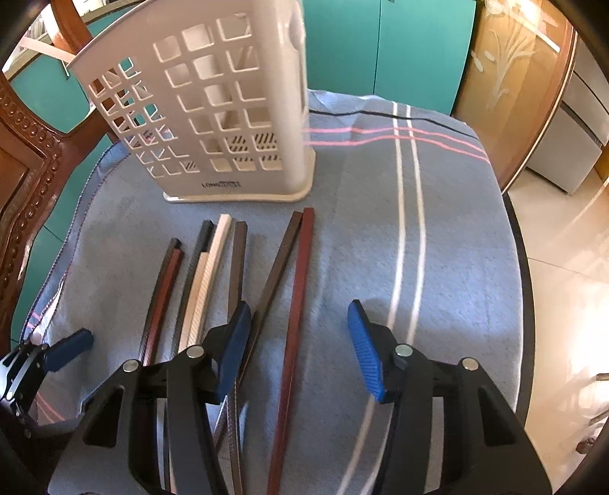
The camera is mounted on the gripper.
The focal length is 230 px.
Tell me how far into the scene the red chopstick at x=295, y=324 sits, measured from the camera. No need to be exact. -> 11 cm
What's the depth to the spot at pixel x=236, y=270? No need to be exact. -> 13 cm
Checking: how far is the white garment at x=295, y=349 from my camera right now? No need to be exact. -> I can't spot any white garment.
Point to a blue striped cloth, then give the depth in centimetres. -> x=457, y=248, 11 cm
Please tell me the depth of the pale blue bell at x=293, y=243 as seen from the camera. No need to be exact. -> No pale blue bell in view, so I can't say.
